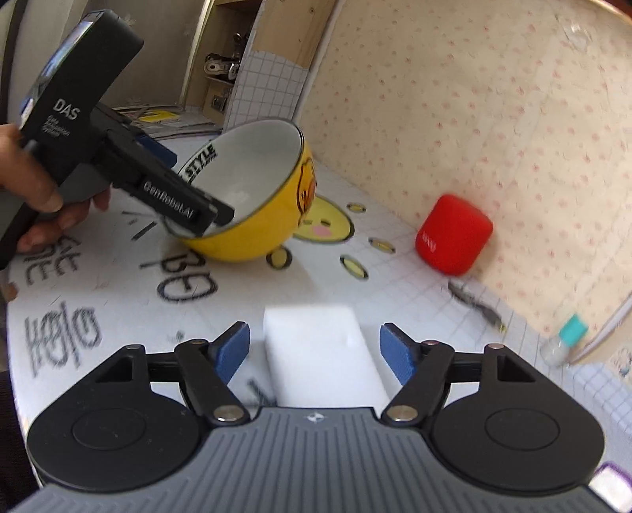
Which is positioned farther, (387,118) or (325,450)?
(387,118)

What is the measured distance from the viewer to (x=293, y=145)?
20.3cm

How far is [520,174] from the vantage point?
0.279 meters

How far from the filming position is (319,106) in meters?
0.466

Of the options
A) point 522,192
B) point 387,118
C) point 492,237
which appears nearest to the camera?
point 522,192

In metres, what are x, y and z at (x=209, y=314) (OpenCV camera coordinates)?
(-0.067, 0.035, 0.172)

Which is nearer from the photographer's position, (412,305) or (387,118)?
(412,305)

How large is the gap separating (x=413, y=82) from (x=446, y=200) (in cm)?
18.0

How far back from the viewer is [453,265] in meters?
0.309

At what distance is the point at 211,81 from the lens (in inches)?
19.97

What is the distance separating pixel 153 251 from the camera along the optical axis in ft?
0.639

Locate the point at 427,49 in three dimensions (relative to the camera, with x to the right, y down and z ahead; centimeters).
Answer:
(15.0, -28.3, 30.6)

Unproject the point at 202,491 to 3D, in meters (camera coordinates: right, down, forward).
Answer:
(-0.019, 0.038, 0.034)

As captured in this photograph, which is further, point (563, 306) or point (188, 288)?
point (563, 306)

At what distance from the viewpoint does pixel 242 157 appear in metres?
0.232

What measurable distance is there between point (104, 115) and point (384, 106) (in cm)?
36.1

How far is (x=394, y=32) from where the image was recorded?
12.90 inches

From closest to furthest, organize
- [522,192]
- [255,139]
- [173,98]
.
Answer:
[255,139] → [522,192] → [173,98]

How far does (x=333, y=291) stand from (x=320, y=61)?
42.4 centimetres

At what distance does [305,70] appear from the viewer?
0.452 meters

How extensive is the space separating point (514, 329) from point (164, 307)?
13.69 inches

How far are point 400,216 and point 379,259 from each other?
0.142 meters

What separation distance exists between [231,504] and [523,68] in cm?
41.9
